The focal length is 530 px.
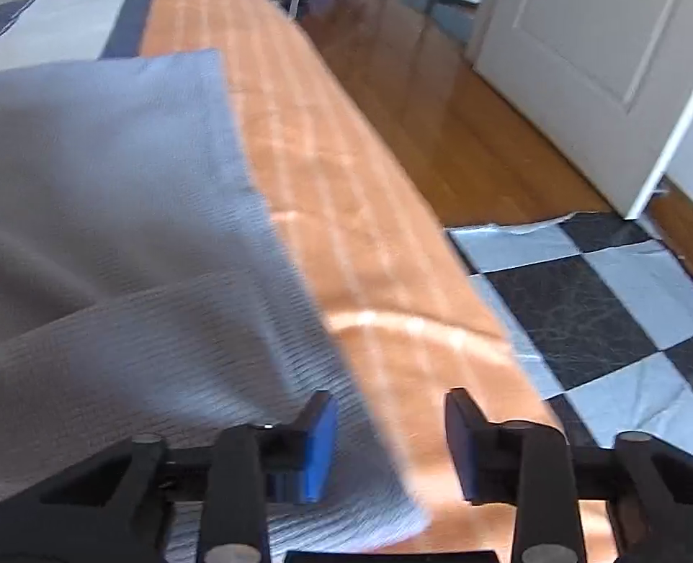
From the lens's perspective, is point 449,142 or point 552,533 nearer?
point 552,533

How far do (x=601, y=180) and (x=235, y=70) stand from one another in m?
1.12

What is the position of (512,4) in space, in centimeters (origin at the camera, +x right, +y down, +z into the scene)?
(50.0, -86.2, 145.0)

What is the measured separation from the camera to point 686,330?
2.874 ft

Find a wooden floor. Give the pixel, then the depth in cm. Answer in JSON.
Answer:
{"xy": [470, 93], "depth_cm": 147.9}

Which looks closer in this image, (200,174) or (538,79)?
(200,174)

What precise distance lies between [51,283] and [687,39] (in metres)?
1.22

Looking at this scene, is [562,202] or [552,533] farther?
[562,202]

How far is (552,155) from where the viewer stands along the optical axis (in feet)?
4.21

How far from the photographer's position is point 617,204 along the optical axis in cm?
115.8

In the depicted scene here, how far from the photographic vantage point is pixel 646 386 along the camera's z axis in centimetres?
77.2

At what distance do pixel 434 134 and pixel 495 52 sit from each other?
0.55 meters

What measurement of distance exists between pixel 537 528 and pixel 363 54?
168.0 centimetres

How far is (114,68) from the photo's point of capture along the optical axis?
13.96 inches

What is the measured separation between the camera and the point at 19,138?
0.28m

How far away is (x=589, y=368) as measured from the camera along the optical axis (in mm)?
786

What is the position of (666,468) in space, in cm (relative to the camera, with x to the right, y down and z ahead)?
(5.3, 3.1, 7.4)

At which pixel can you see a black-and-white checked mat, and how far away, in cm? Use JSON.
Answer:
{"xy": [635, 330], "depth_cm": 86.1}

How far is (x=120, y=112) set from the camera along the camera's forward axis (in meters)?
0.31
